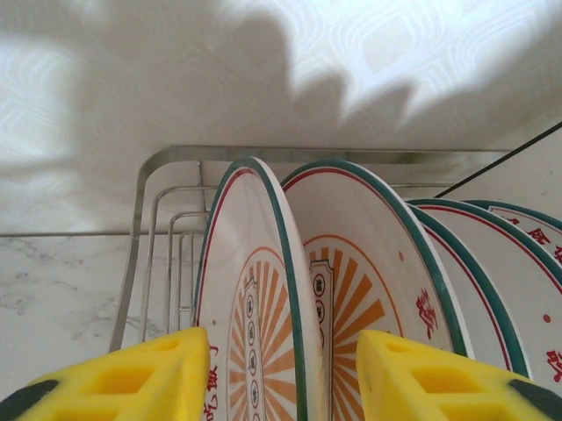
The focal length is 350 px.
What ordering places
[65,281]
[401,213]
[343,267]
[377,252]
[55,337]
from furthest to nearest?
[65,281]
[55,337]
[343,267]
[377,252]
[401,213]

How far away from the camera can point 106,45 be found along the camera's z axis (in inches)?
6.09

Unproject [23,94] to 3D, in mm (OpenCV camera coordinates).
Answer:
(-131, -61, 174)

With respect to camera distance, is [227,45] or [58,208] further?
[58,208]

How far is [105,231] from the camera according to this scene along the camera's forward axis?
30.6cm

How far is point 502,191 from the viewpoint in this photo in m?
0.219

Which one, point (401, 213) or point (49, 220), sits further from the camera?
point (49, 220)

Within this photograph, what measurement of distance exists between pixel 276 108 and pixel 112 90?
87 mm

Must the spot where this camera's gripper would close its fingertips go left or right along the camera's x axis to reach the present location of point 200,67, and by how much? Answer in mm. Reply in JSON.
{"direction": "left", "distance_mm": 40}

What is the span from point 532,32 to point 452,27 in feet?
0.144

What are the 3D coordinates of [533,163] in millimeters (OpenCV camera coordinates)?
(152, -30, 206)

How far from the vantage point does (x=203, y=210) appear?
10.89 inches

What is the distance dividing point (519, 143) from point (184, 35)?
24.0 centimetres

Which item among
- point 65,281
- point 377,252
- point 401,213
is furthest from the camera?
point 65,281

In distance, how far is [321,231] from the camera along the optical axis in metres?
0.176

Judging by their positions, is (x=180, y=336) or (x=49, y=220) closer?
(x=180, y=336)

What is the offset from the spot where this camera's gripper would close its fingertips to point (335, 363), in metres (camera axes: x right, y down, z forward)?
(0.025, 0.035, 0.068)

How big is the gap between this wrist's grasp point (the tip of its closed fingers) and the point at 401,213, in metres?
0.056

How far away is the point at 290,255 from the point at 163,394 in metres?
0.046

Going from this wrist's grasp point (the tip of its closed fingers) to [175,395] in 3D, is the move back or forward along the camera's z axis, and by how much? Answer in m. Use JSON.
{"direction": "back", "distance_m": 0.026}

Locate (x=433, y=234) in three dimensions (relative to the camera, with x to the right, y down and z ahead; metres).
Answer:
(0.068, 0.010, 0.154)

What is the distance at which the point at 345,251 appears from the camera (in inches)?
6.23

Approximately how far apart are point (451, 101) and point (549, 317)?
12.9 centimetres

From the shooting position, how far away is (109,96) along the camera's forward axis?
0.180 m

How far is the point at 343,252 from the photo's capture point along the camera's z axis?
159mm

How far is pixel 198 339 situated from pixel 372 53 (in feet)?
0.517

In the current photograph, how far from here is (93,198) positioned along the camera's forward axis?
10.26 inches
